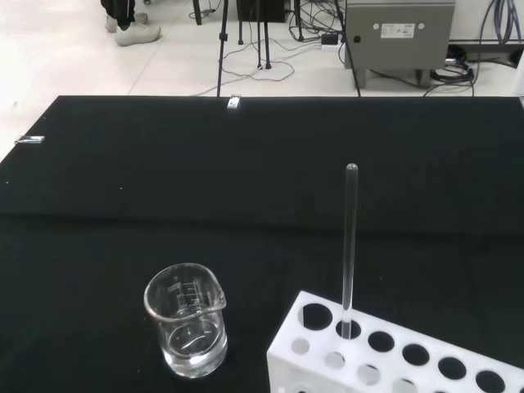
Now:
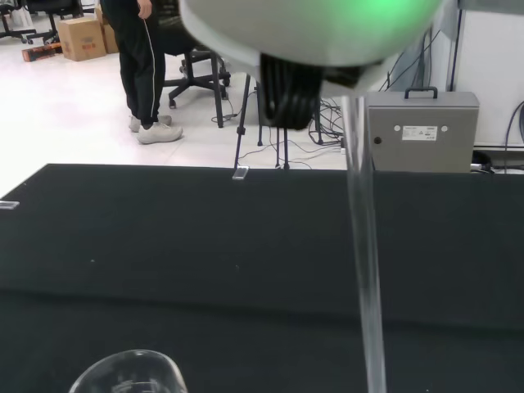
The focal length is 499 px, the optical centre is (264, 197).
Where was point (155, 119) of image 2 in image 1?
[132, 19]
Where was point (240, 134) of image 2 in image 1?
[222, 41]
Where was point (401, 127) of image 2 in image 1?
[380, 25]
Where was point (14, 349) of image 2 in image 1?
[78, 261]
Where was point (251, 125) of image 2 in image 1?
[231, 21]
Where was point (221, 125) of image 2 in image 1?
[199, 22]
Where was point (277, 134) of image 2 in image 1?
[257, 32]
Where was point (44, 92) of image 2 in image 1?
out of view
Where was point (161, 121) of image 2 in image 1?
[138, 20]
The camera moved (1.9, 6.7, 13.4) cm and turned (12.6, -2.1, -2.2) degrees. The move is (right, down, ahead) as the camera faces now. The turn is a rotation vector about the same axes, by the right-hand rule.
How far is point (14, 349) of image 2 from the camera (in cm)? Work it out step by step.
In image 1: (78, 261)
Lens distortion: small
With the camera's turn undone = (78, 261) rotated by (-12.6, 2.1, 2.2) degrees = (85, 369)
Shift in x = 85 - 14 = 71 px
Pixels from centre = 85 - 264 = -179 px
Depth = (focal length × move right - pixels from centre × move ahead) / shift = (499 × 1.9 - (-179) × 13.4) / 71 = (948.1 - (-2398.6)) / 71 = 3346.7 / 71 = 47.1 cm
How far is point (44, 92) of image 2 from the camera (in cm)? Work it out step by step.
In image 1: out of view, so can't triangulate
Depth by eye ≈ 408.1 cm
